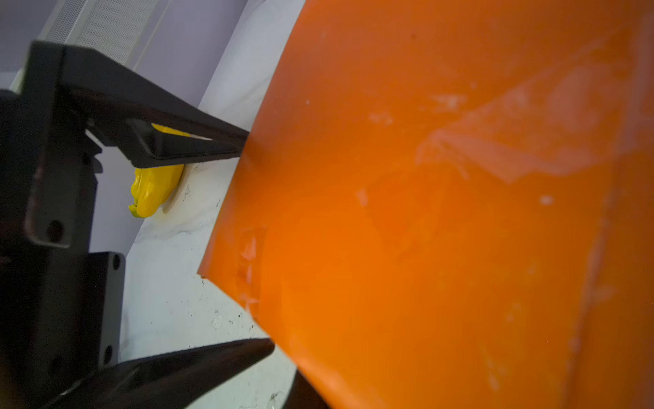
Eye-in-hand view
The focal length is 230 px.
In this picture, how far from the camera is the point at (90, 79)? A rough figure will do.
9 centimeters
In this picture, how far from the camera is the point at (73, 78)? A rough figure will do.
9 centimeters
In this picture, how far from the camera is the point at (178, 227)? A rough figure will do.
36 centimeters
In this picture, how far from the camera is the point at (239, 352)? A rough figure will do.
10 centimeters
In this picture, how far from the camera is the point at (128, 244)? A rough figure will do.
51 centimeters
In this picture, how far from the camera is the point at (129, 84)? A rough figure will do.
10 centimeters
